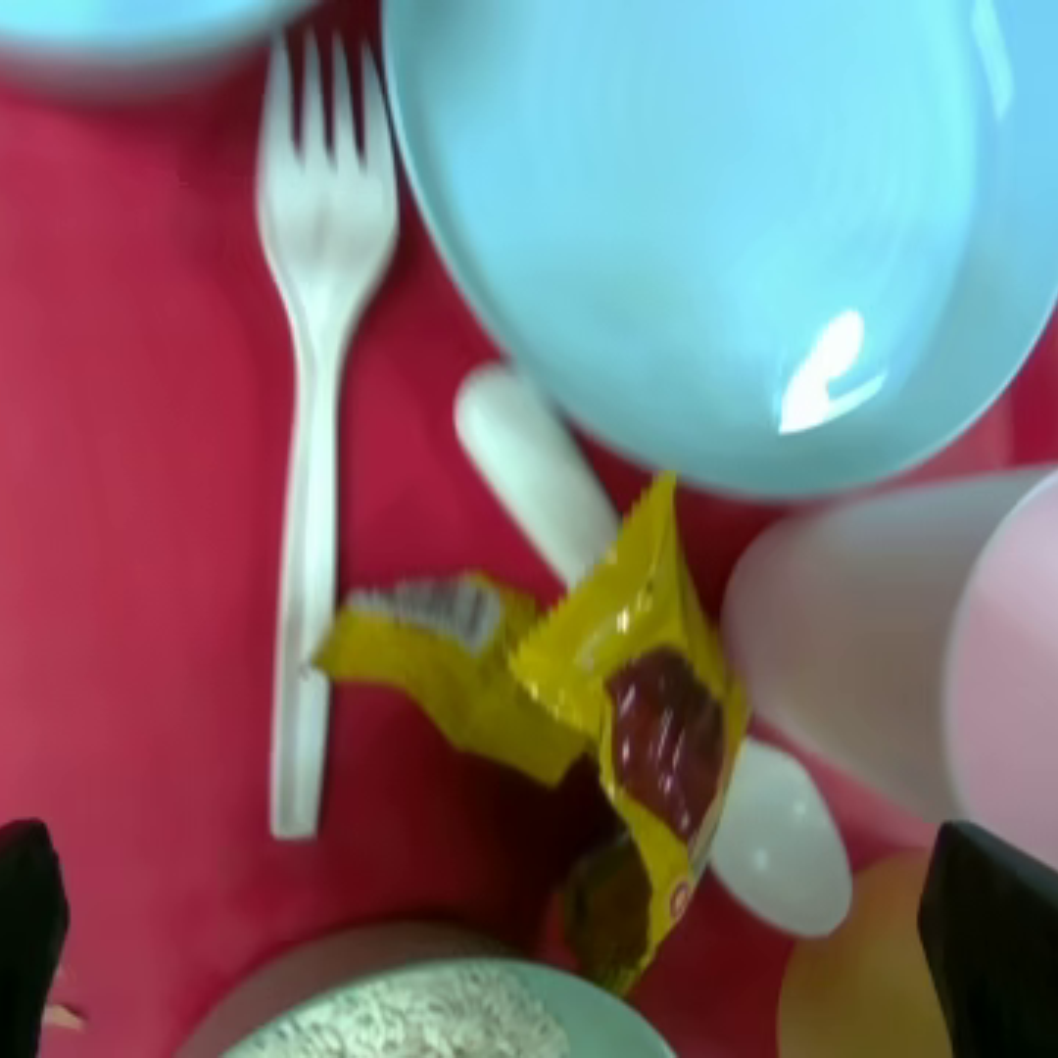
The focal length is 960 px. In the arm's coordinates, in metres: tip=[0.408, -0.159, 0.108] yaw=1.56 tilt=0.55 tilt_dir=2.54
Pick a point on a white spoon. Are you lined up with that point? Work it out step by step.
White spoon: at (777, 853)
Spot straight below the gripper: (327, 688)
Gap right in the image ≈ 0.110 m
Gap up in the image ≈ -0.046 m
Image right, in the arm's axes = (cos(yaw), sin(yaw)) = (cos(1.56), sin(1.56)) = (0.011, 1.000)
Image up, in the arm's axes = (-sin(yaw), cos(yaw)) = (-1.000, 0.011)
Move = gap right × image right + gap up × image up = 0.110 × (0.011, 1.000) + (-0.046) × (-1.000, 0.011) = (0.047, 0.109) m
Goal = tip + move = (0.408, -0.159) + (0.047, 0.109) = (0.455, -0.050) m
Distance to move = √(0.047² + 0.109²) = 0.119 m
Lined up (within 0.02 m)? 0.119 ≥ 0.02, so no
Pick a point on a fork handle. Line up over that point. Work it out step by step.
Fork handle: at (307, 571)
Spot straight below the gripper: (327, 688)
Gap right in the image ≈ -0.005 m
Gap up in the image ≈ 0.025 m
Image right, in the arm's axes = (cos(yaw), sin(yaw)) = (cos(1.56), sin(1.56)) = (0.011, 1.000)
Image up, in the arm's axes = (-sin(yaw), cos(yaw)) = (-1.000, 0.011)
Move = gap right × image right + gap up × image up = -0.005 × (0.011, 1.000) + 0.025 × (-1.000, 0.011) = (-0.025, -0.005) m
Goal = tip + move = (0.408, -0.159) + (-0.025, -0.005) = (0.383, -0.164) m
Distance to move = √((-0.025)² + (-0.005)²) = 0.025 m
Lined up before moving (within 0.02 m)? 0.025 ≥ 0.02, so no
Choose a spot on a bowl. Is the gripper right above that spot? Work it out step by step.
Bowl: at (750, 189)
Spot straight below the gripper: (327, 688)
Gap right in the image ≈ 0.102 m
Gap up in the image ≈ 0.117 m
Image right, in the arm's axes = (cos(yaw), sin(yaw)) = (cos(1.56), sin(1.56)) = (0.011, 1.000)
Image up, in the arm's axes = (-sin(yaw), cos(yaw)) = (-1.000, 0.011)
Move = gap right × image right + gap up × image up = 0.102 × (0.011, 1.000) + 0.117 × (-1.000, 0.011) = (-0.116, 0.103) m
Goal = tip + move = (0.408, -0.159) + (-0.116, 0.103) = (0.292, -0.056) m
Distance to move = √((-0.116)² + 0.103²) = 0.155 m
Lined up (within 0.02 m)? 0.155 ≥ 0.02, so no
